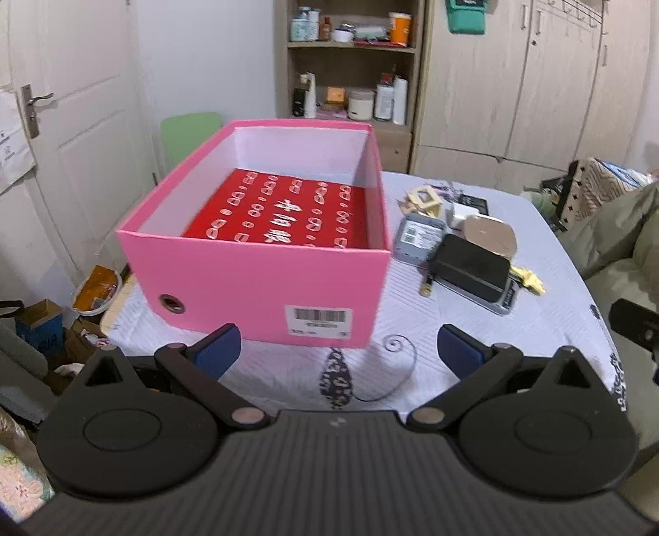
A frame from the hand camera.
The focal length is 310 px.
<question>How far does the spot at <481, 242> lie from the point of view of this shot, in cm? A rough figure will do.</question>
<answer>33</answer>
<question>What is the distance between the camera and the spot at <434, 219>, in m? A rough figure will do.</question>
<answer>0.39</answer>
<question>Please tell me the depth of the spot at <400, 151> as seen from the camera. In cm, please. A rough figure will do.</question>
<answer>110</answer>
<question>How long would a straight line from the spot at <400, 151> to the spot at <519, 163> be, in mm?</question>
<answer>505</answer>
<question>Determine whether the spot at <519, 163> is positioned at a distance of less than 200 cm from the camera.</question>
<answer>yep</answer>
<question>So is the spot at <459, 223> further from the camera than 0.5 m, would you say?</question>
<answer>nope</answer>
